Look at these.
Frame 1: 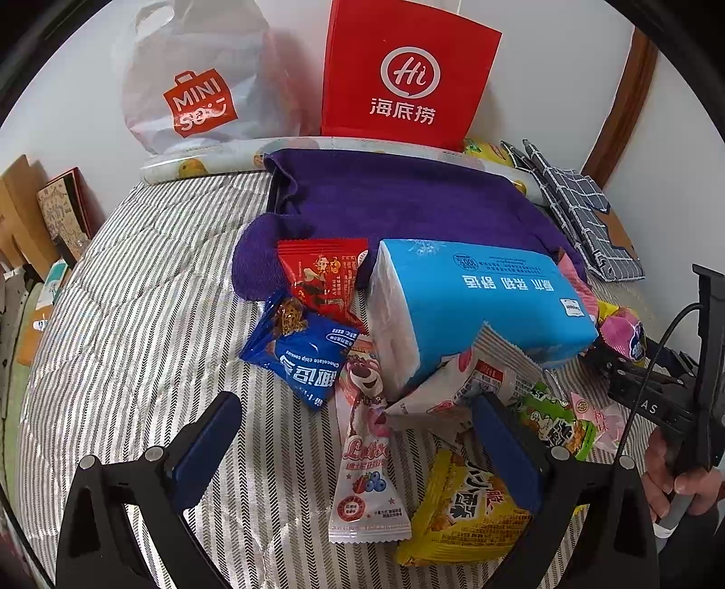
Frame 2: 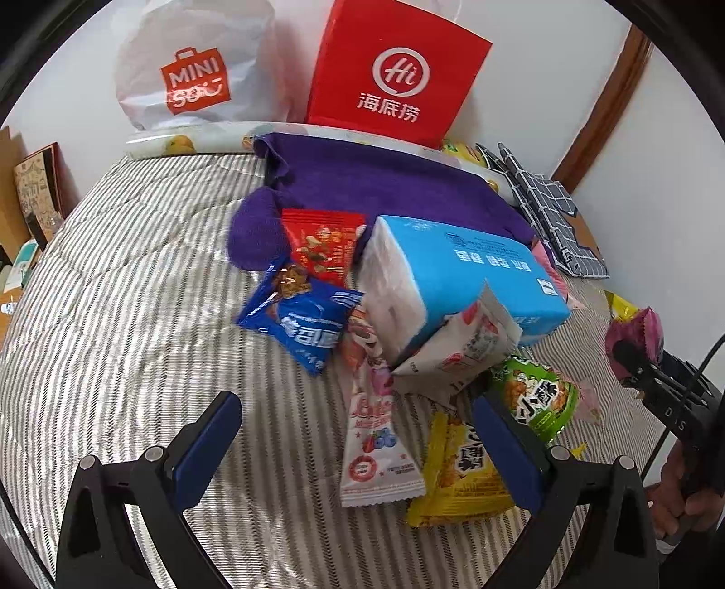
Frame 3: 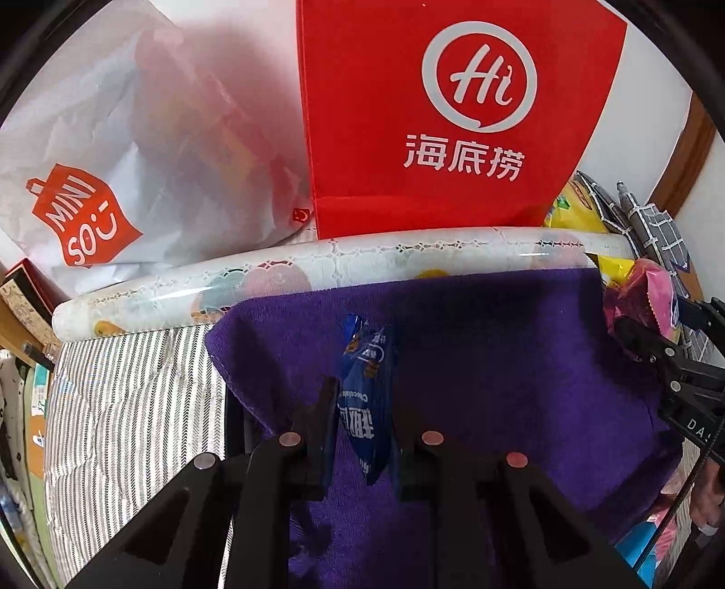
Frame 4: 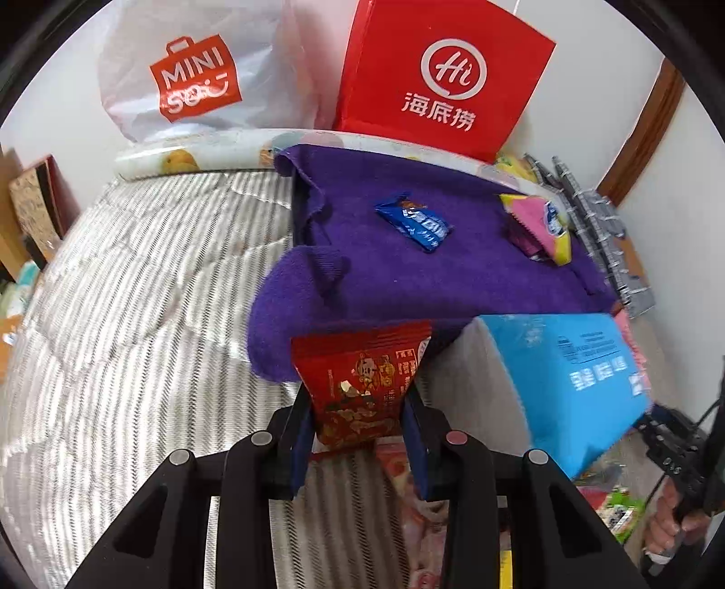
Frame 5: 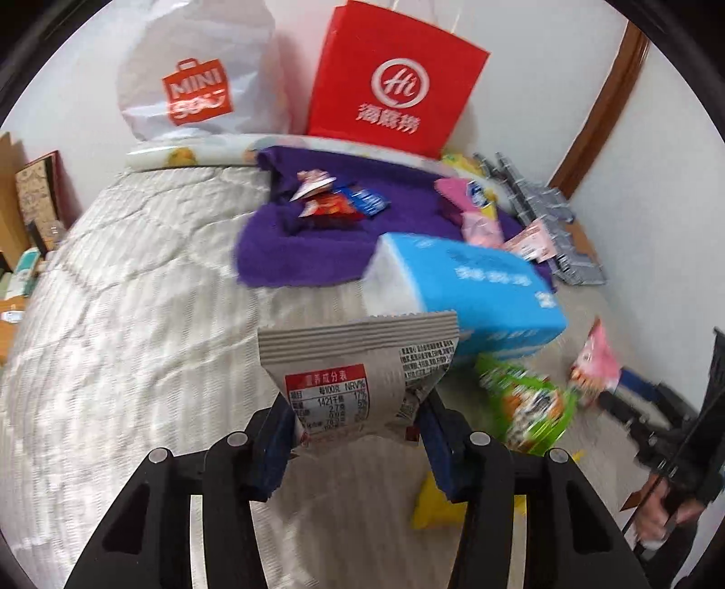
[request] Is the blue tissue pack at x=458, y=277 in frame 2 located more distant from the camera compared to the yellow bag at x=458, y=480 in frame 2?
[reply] Yes.
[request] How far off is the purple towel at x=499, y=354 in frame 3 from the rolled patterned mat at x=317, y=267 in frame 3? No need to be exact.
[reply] About 13 cm.
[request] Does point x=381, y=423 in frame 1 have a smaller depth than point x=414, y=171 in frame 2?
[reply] Yes.
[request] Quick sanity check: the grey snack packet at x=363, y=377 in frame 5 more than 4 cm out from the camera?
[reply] Yes.
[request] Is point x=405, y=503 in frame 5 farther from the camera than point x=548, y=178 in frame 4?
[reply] No.
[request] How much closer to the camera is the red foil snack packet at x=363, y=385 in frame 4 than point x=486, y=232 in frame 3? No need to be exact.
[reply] 9 cm.
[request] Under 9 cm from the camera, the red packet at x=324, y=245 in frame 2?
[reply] No.
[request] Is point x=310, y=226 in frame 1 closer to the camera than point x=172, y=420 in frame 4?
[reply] No.
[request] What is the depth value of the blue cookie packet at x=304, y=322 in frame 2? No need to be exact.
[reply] About 15 cm.
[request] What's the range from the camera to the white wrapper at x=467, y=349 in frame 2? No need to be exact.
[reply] About 12 cm.
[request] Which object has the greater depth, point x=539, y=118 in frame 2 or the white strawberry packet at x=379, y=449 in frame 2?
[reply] Point x=539, y=118 in frame 2.
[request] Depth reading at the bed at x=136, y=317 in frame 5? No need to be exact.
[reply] About 15 cm.
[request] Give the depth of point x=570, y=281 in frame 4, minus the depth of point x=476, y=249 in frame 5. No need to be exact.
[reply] 5 cm.
